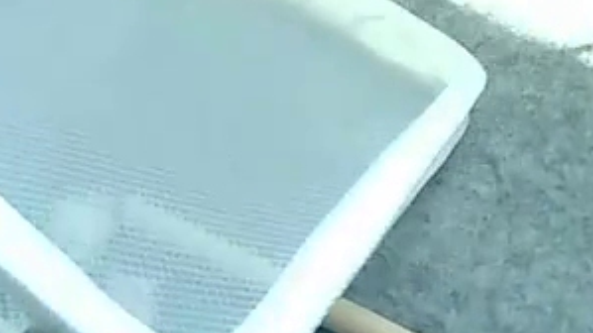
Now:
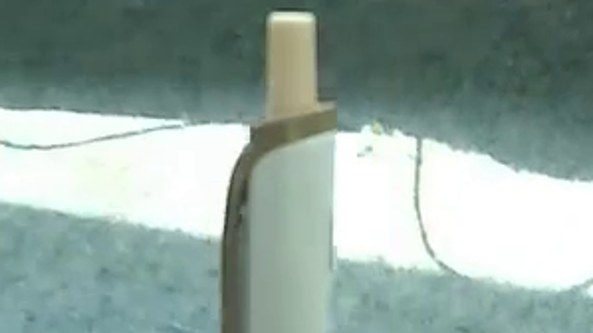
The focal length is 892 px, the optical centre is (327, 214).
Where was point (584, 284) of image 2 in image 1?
[576, 48]
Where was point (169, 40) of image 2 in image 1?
out of view
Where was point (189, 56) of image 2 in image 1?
out of view
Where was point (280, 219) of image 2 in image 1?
moved
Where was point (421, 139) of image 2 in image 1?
out of view
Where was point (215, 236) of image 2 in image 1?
out of view
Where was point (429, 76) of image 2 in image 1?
out of view
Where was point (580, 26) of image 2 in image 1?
out of view
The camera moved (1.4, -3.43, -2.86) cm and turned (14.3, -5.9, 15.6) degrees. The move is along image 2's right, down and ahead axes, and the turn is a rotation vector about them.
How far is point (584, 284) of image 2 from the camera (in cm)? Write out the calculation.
In image 1: (576, 48)
Lens distortion: small
Corrected for the turn = (576, 48) rotated by (-14.3, 5.9, -15.6) degrees = (645, 195)
Shift in y = 195 - 284 = -89 px
Pixels from centre = 195 - 214 = -19 px
Depth = (focal length * move down - pixels from centre * move ahead) / shift = (892 * (-3.43) - (-19) * (-2.86)) / (-89) = (-3059.56 - 54.34) / (-89) = -3113.9 / (-89) = 35.0 cm
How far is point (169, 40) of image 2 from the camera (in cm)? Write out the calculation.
In image 1: out of view, so can't triangulate
Depth by eye ~ 47.5 cm
